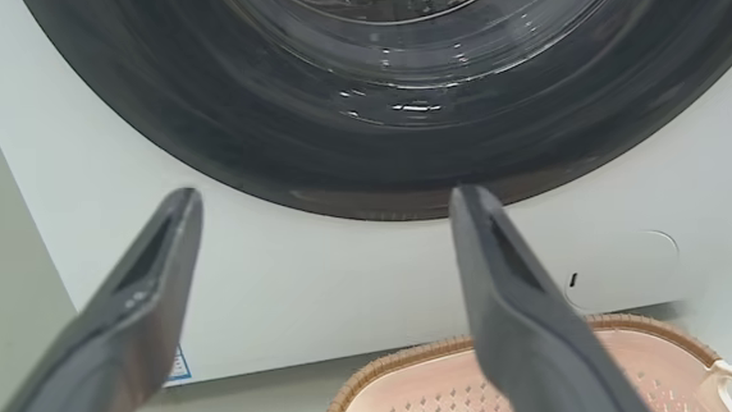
Prompt: If I'm looking through this camera, how far away is the surface at (x=361, y=273)? Give it in cm. Number only.
Response: 54.2

Prompt: How far back from the lens is the surface at (x=420, y=196)? Give it in cm. Number only.
Response: 44.2

Prompt: Distance of the surface at (x=641, y=285) from the lens? Give it in cm. Number only.
Response: 61.0

Prompt: The surface at (x=454, y=81) is how far from the camera? Give it in cm. Number only.
Response: 42.9

